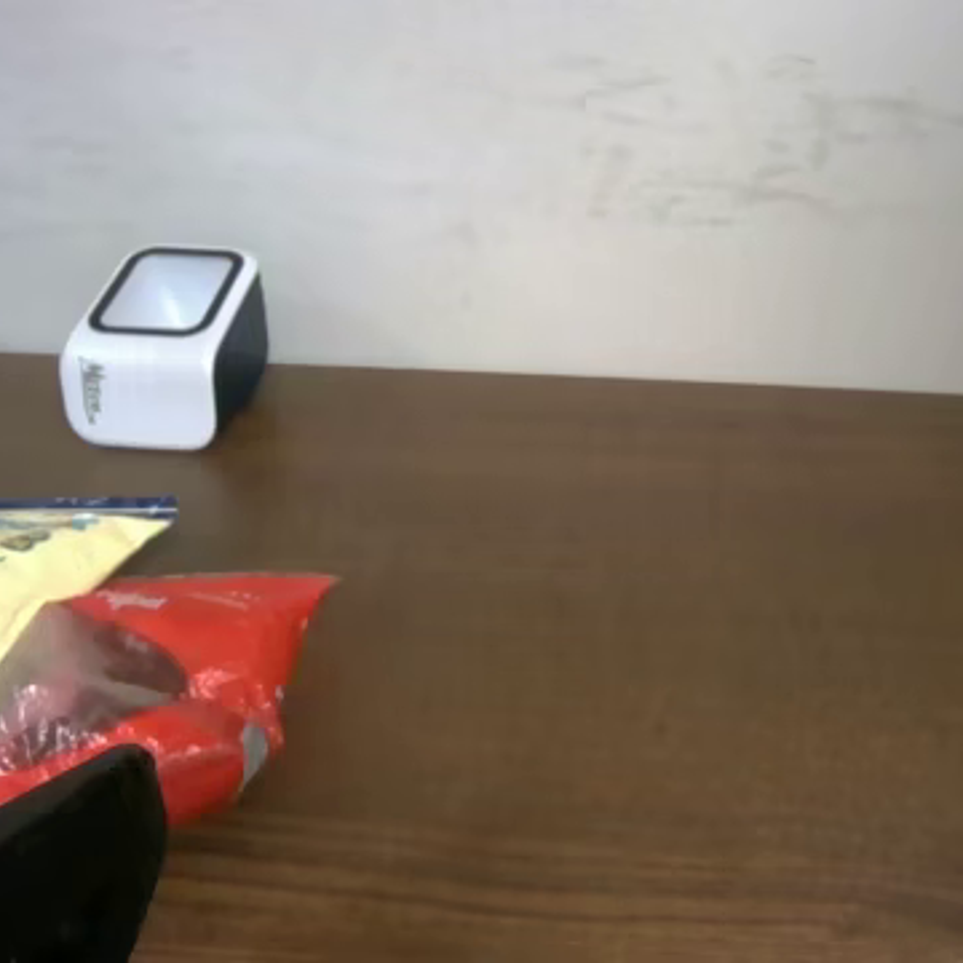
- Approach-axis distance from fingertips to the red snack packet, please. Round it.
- 7 inches
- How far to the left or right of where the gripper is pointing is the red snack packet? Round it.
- Left by 6 inches
